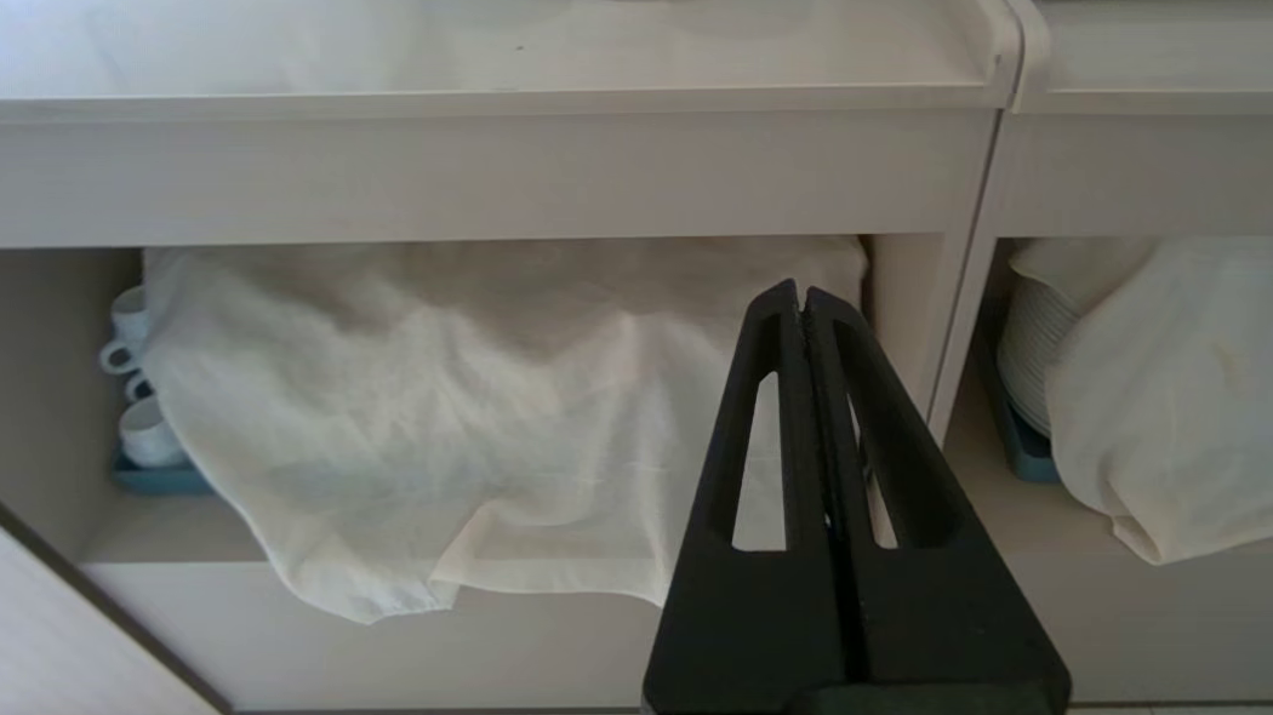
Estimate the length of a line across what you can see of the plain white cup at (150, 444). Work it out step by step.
True span ≈ 7.1 cm
Endpoints: (130, 406), (162, 467)
Span in pixels = √((162 − 130)² + (467 − 406)²) = 69 px
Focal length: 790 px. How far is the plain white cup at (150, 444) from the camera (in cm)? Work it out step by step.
Depth = focal length × true span / span in pixels = 790 × 7.1 / 69 = 81.3 cm
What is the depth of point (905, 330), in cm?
64.0
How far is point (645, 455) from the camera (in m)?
0.741
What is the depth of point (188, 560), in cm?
78.3
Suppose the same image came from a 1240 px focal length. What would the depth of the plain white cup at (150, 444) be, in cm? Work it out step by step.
Depth = focal length × true span / span in pixels = 1240 × 7.1 / 69 = 127.6 cm
